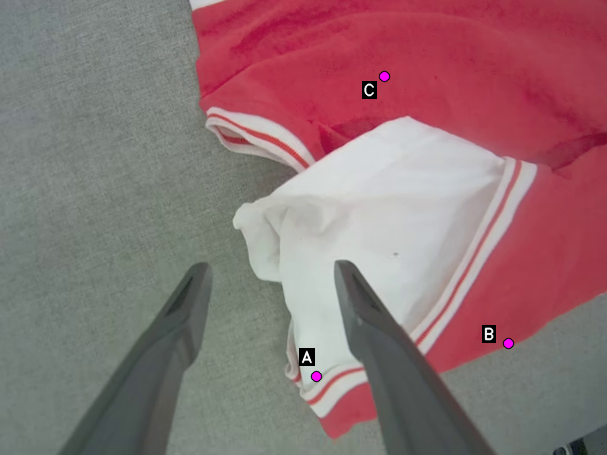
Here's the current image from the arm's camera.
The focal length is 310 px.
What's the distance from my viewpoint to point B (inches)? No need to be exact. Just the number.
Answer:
8
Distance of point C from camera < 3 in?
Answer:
No
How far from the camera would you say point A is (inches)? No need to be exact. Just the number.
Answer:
7
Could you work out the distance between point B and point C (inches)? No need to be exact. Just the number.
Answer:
7
